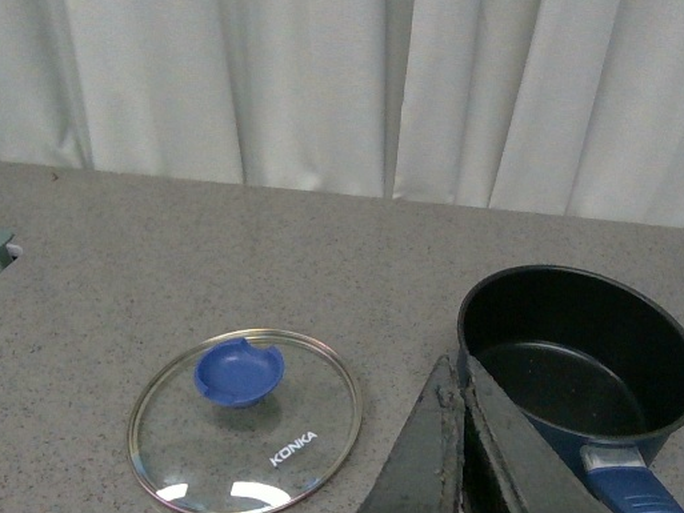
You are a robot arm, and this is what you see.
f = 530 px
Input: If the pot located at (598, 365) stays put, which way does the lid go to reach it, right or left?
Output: right
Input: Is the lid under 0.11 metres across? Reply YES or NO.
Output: NO
